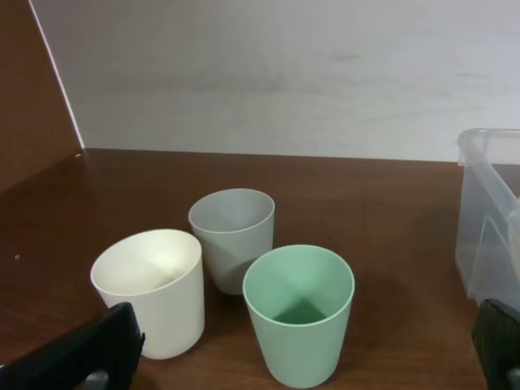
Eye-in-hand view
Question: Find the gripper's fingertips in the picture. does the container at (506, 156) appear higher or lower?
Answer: higher

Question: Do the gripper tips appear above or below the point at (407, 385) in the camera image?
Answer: above

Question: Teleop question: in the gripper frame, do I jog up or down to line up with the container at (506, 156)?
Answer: down

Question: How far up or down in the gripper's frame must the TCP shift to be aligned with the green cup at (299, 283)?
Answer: 11.7cm down

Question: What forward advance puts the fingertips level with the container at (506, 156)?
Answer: 25.8cm

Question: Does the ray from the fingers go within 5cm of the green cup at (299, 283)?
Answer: no

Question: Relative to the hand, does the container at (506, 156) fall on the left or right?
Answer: right

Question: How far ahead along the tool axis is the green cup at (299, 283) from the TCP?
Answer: 15.5cm

